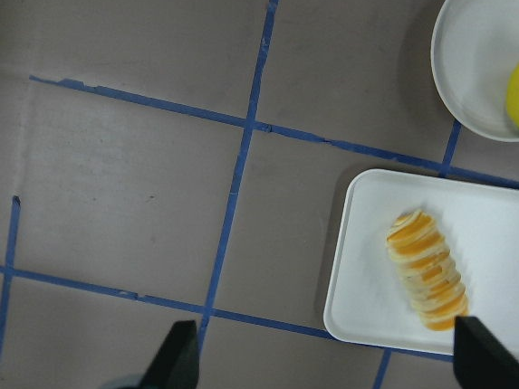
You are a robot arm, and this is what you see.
Operator: To grab the plate @ (512, 239), do I steer left or right? Answer in JSON.
Robot: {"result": "right"}
Operator: What's the depth to the plate @ (512, 239) (cm)? A rough figure will do. Answer in JSON.
Robot: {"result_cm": 52}
